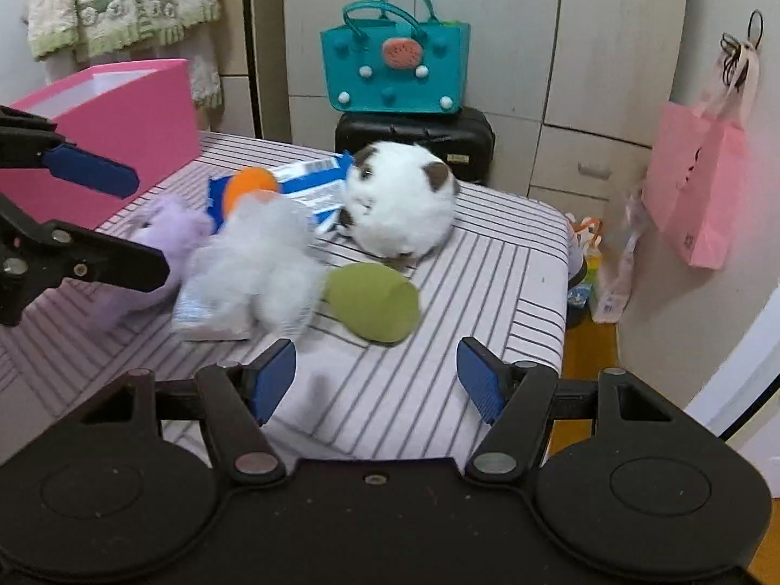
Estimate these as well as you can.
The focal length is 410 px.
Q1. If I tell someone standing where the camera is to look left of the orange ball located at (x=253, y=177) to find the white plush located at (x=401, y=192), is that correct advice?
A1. no

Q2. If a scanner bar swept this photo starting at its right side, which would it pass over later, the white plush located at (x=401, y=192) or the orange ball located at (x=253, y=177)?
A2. the orange ball

